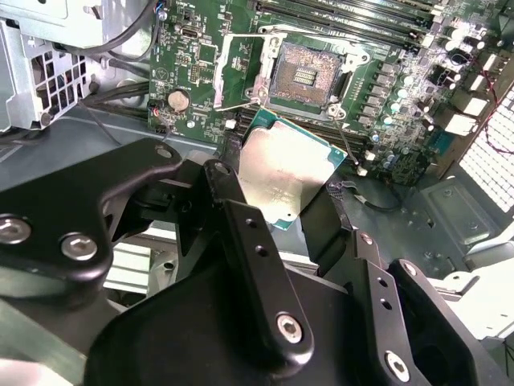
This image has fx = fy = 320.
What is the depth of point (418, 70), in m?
0.290
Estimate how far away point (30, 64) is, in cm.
22.5
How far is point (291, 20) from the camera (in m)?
0.269
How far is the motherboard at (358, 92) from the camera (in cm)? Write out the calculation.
Real size ~ 31.5 cm
Endpoints: (150, 92), (488, 92)
Apparent size = 488 - 150 = 338 px
Depth = focal length * real size / apparent size = 320 * 31.5 / 338 = 29.8 cm
